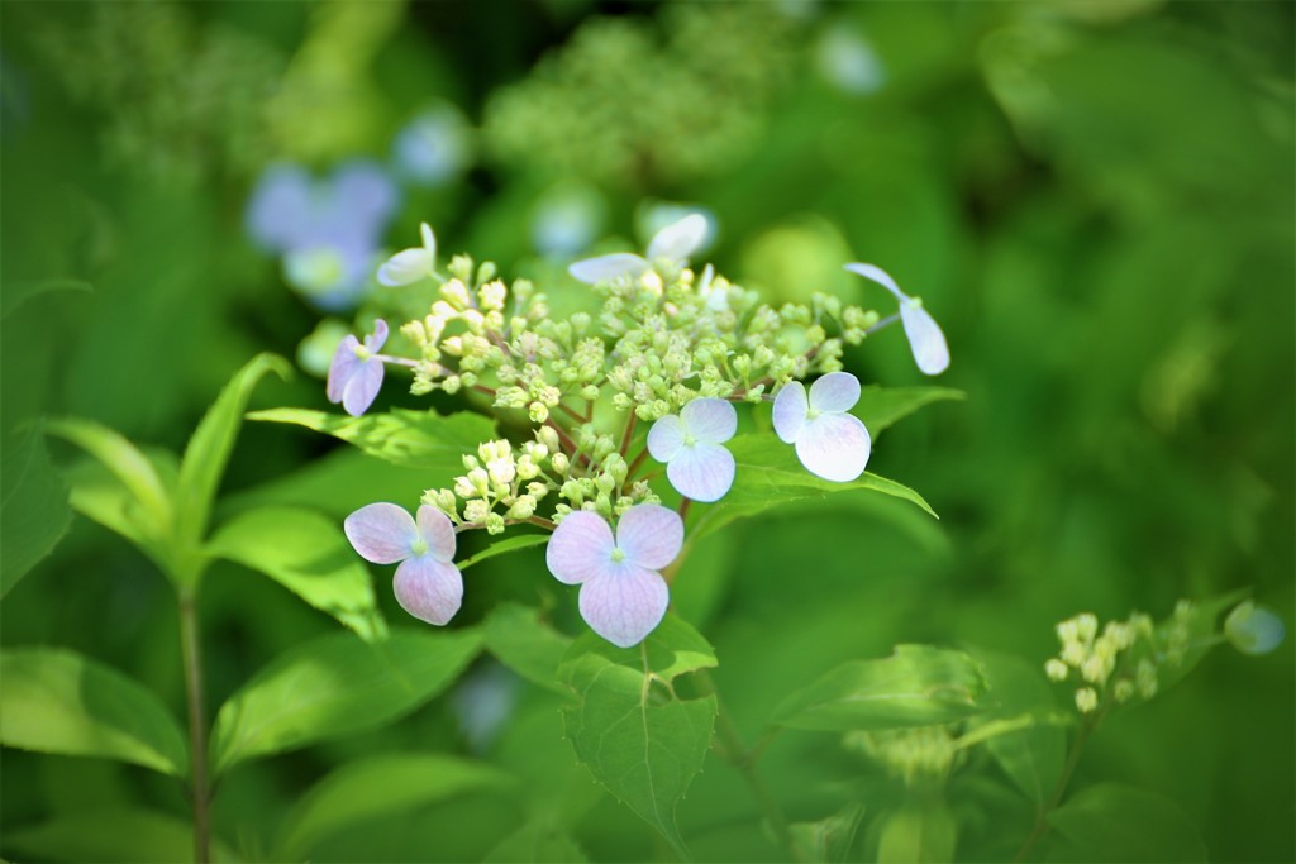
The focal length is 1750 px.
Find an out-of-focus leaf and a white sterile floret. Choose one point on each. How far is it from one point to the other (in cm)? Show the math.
Out-of-focus leaf: at (336, 690), depth ≈ 29.9 cm
White sterile floret: at (657, 252), depth ≈ 28.1 cm
Gap across the image ≈ 9.1 cm
Depth gap = 29.9 - 28.1 = 1.8 cm
Distance = √(gap across the image² + depth gap²) = √(9.1² + 1.8²) = 9.3 cm
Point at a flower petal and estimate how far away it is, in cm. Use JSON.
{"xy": [625, 604], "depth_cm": 24.1}
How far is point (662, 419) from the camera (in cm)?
24.7
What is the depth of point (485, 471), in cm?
25.4
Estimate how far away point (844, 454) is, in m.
0.248
